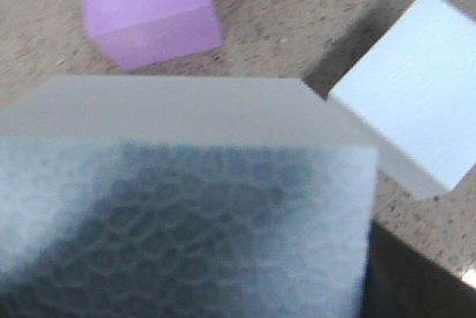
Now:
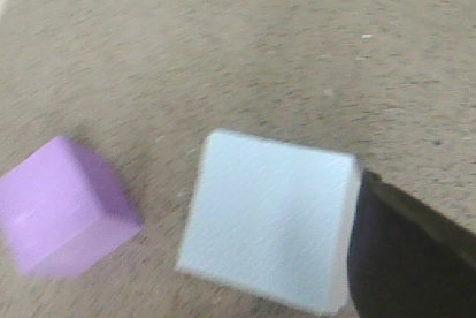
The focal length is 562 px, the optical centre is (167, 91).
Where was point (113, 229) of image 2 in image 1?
[202, 29]
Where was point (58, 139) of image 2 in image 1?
out of view
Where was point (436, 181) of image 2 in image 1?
out of view
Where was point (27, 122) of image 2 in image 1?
out of view
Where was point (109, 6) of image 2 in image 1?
out of view
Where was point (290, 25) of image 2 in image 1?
out of view
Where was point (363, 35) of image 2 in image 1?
out of view
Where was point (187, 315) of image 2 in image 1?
hidden
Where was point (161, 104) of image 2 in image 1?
out of view
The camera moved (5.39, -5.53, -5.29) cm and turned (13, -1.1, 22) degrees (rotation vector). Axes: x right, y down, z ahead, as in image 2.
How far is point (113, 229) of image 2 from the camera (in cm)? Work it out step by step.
In image 1: (202, 29)
Lens distortion: small
Without the rotation = (202, 29) rotated by (-13, 1.1, -22) degrees = (211, 143)
Disparity in x = 211 - 113 = 98 px
Pixels from centre = 211 - 167 = 44 px
Depth = (focal length · move right - pixels from centre · move ahead) / disparity = (562 · 5.39 - 44 · (-5.29)) / 98 = (3029.18 - (-232.76)) / 98 = 3261.94 / 98 = 33.3 cm
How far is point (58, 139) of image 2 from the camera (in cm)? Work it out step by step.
In image 1: out of view, so can't triangulate
Depth by eye ≈ 33.6 cm
